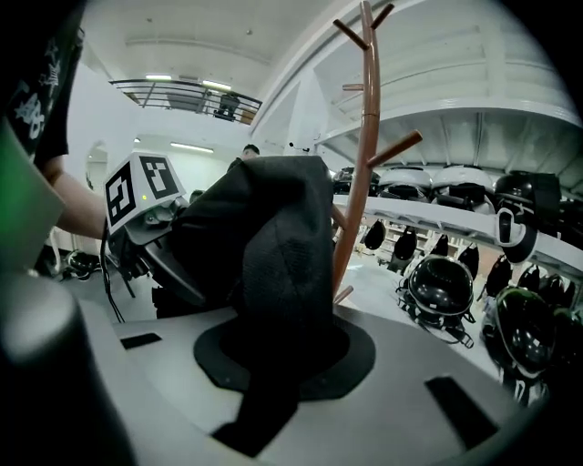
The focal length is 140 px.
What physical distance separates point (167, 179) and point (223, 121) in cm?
433.8

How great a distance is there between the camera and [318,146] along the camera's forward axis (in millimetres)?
931

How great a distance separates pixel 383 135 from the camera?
61.4 centimetres

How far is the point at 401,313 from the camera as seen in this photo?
0.424 metres

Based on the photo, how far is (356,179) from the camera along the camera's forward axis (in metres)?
0.214

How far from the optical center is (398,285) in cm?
66.9

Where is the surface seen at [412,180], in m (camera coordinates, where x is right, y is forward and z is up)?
(0.529, 0.468, 0.220)

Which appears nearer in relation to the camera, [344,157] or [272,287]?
[272,287]

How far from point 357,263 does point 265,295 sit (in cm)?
114.1

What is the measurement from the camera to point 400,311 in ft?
1.430

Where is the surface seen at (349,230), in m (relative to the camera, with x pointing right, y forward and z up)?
(0.101, 0.229, 0.000)

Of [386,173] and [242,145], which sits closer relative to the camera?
[386,173]

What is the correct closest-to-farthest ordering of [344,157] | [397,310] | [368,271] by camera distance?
[397,310] → [368,271] → [344,157]

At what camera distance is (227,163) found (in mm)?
3486

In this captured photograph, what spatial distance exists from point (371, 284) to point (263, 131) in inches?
122.05

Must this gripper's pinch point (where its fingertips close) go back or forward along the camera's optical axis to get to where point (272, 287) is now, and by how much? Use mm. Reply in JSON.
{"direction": "back", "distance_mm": 39}

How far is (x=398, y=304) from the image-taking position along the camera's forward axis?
1.569ft

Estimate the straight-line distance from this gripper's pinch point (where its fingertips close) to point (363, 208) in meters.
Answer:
0.198

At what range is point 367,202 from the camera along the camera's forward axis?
560 mm

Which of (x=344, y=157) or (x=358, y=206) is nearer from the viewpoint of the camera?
(x=358, y=206)

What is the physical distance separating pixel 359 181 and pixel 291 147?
3.203 ft

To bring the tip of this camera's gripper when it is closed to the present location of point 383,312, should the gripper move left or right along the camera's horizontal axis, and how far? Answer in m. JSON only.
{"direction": "right", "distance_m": 0.377}

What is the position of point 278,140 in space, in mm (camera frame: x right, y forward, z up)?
(-324, 3004, 2211)

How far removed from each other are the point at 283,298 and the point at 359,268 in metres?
1.020

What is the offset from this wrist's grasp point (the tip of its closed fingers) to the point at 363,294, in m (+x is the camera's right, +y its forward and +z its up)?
(0.352, 0.471, -0.251)

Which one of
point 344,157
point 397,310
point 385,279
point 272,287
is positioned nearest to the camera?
point 272,287

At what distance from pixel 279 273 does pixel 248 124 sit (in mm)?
4488
